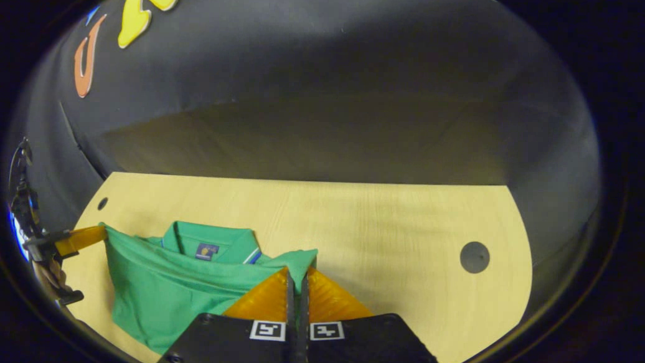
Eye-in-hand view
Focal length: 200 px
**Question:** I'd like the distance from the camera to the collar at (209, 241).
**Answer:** Approximately 0.238 m.

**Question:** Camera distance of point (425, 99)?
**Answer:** Approximately 0.158 m.

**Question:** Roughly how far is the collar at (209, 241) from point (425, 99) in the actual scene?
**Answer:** Approximately 0.329 m.

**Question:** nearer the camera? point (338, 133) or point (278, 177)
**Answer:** Point (338, 133).

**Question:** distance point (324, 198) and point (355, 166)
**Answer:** Approximately 0.071 m.

